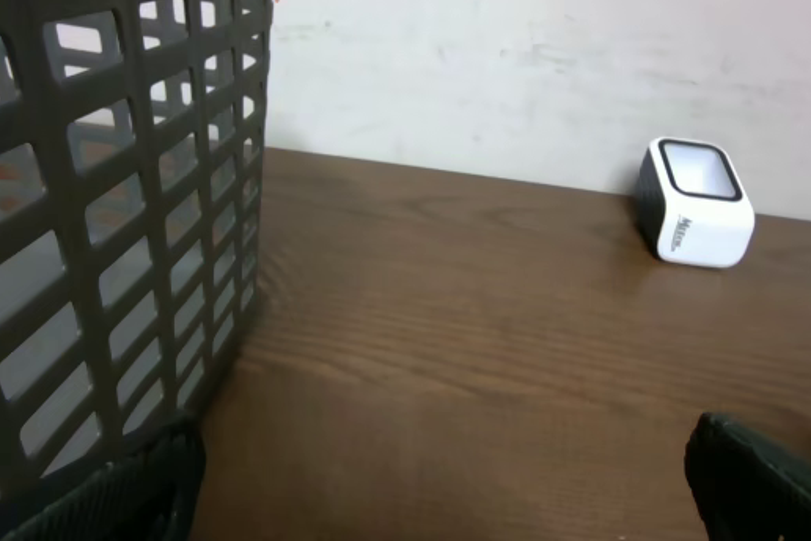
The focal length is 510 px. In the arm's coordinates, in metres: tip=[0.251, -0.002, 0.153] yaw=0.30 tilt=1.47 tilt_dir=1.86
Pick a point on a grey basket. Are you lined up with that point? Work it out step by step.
Grey basket: at (101, 69)
Going straight down, the gripper lands: below the picture
Offset right in the picture ≈ -0.094 m
Offset up in the picture ≈ 0.074 m
Picture right, in the arm's axes = (cos(yaw), sin(yaw)) = (cos(0.30), sin(0.30)) = (0.955, 0.296)
Picture up, in the arm's axes = (-sin(yaw), cos(yaw)) = (-0.296, 0.955)
Move = offset right * picture right + offset up * picture up = -0.094 * (0.955, 0.296) + 0.074 * (-0.296, 0.955) = (-0.112, 0.043) m
Target = tip + move = (0.251, -0.002) + (-0.112, 0.043) = (0.139, 0.041) m
Length of the move = sqrt((-0.112)^2 + 0.043^2) = 0.120 m
Lined up (within 0.02 m)? 0.120 >= 0.02, so no
